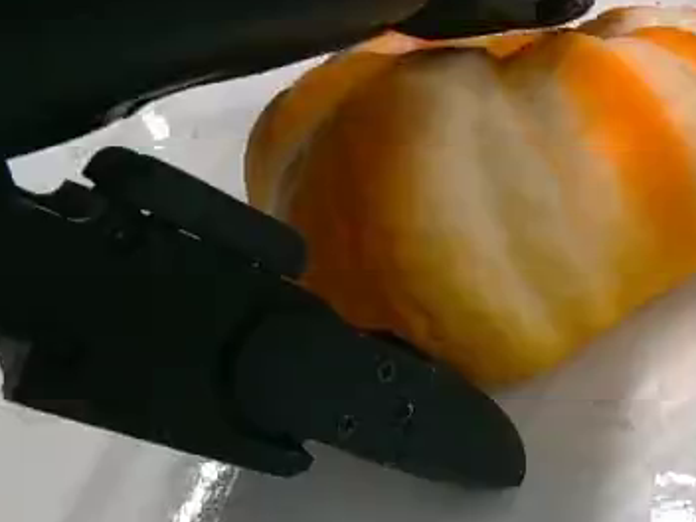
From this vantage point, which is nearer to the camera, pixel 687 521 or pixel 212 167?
pixel 687 521

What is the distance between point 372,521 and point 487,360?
3.5cm

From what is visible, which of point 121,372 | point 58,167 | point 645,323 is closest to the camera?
point 121,372

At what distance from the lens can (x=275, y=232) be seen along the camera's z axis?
0.102m

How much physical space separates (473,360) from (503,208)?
0.086 feet

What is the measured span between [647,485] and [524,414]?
0.082 ft

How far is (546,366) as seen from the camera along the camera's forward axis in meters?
0.132

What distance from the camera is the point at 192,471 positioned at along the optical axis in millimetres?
163

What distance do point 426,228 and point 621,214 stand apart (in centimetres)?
3.3

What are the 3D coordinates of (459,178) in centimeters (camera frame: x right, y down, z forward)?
(1.8, -1.3, 12.3)

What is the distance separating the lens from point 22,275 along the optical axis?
8.0 cm

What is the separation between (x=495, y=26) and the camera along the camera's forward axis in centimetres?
13.2

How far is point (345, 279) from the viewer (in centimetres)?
13.4

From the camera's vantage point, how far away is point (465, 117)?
124 mm

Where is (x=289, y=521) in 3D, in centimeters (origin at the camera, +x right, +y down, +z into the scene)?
(-1.0, 4.7, 14.6)

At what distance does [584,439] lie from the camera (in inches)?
5.16

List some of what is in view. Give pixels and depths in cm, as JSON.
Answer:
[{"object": "roll", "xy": [558, 180], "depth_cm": 12.4}]

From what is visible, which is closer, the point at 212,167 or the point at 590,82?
the point at 590,82
